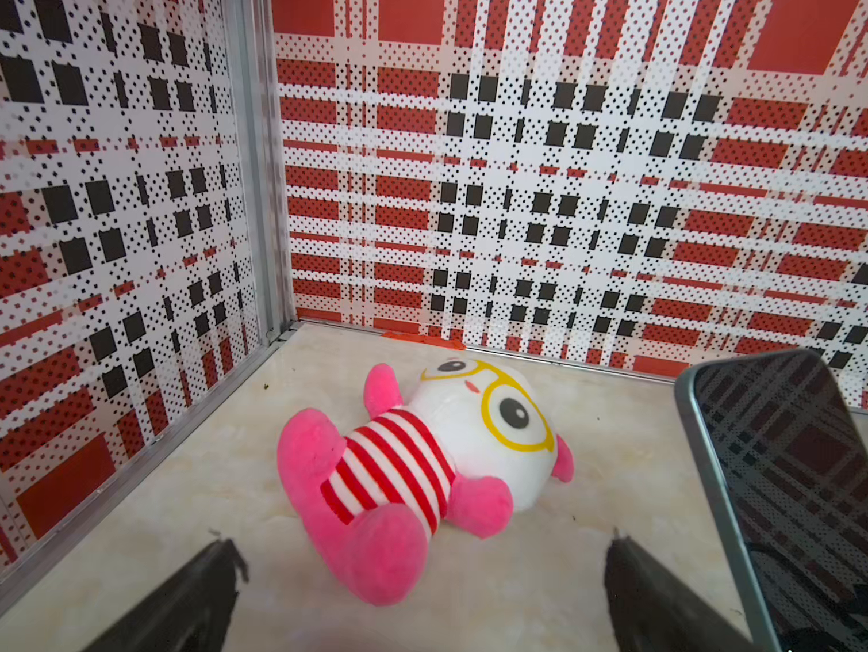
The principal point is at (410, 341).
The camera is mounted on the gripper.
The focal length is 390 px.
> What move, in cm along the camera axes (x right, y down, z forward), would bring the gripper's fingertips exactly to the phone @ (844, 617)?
[13.5, 3.1, 2.9]
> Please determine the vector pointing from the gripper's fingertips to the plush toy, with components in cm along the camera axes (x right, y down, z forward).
[2.3, 1.7, 15.1]
